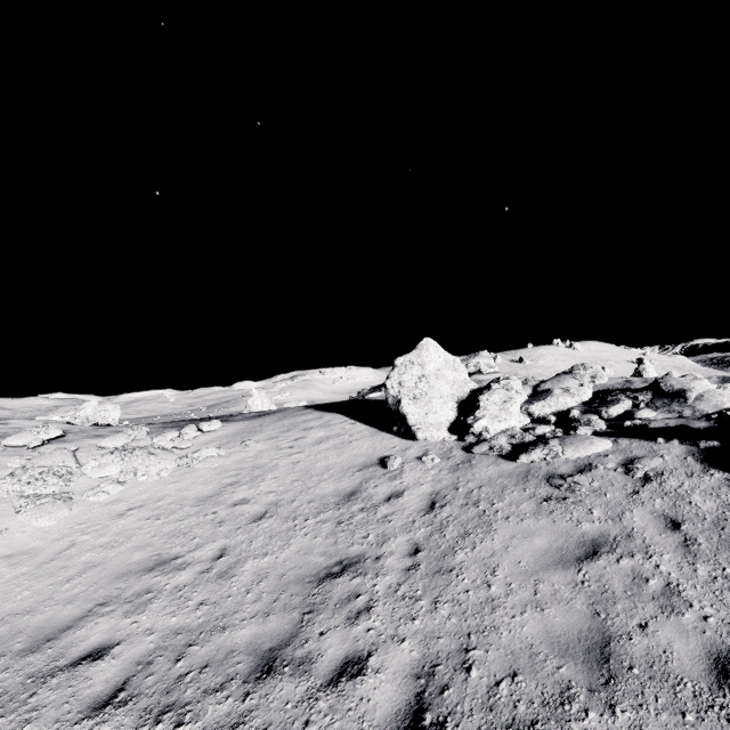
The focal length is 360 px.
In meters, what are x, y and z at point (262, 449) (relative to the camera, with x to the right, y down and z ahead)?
(-3.65, 3.04, 13.05)

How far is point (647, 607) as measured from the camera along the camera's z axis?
4.61 m

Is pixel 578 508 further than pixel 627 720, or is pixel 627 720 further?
pixel 578 508

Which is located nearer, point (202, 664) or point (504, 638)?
point (504, 638)

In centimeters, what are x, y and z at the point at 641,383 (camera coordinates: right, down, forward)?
(945, 64, 1248)

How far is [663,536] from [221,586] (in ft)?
24.5

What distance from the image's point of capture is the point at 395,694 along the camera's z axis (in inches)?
169

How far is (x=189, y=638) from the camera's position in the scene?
571cm

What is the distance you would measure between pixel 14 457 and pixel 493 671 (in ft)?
55.3

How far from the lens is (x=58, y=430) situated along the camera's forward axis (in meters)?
15.1

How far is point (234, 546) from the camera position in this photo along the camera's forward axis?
7.89 meters

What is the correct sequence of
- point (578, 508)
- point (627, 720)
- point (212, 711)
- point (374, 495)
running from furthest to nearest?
point (374, 495) → point (578, 508) → point (212, 711) → point (627, 720)

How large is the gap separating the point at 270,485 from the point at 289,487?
630mm

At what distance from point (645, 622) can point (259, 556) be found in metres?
6.37

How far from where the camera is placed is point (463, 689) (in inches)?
164

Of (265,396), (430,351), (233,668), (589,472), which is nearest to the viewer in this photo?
(233,668)

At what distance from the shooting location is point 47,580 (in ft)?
25.0

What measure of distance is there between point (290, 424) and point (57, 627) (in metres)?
9.68

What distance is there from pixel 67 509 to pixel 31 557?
199 centimetres

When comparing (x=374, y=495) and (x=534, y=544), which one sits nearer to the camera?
(x=534, y=544)

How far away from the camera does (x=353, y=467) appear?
10664mm

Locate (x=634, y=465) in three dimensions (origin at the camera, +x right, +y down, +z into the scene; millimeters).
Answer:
(5436, 2034, 7355)

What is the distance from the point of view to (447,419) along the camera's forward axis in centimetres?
1171
